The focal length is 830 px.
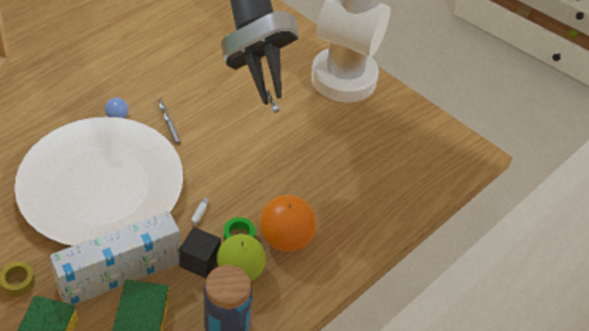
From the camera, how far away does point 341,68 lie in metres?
1.432

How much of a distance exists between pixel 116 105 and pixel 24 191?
214mm

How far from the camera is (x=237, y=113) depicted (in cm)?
142.4

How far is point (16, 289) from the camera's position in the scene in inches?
45.11

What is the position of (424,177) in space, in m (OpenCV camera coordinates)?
(0.207, 0.018, 1.367)

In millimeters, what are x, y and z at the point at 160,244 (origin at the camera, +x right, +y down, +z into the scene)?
(-188, 110, 1159)

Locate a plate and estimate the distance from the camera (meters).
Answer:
(96, 178), 1.302 meters

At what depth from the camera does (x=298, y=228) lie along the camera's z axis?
3.934 ft

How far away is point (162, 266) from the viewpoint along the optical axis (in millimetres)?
1203

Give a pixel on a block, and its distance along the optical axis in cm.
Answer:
(198, 252), 118.2 cm

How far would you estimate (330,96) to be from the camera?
1.456 metres

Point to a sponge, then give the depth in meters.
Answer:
(140, 318), 1.118 meters

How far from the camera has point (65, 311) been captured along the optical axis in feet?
3.649

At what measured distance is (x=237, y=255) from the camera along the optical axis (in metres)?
1.166
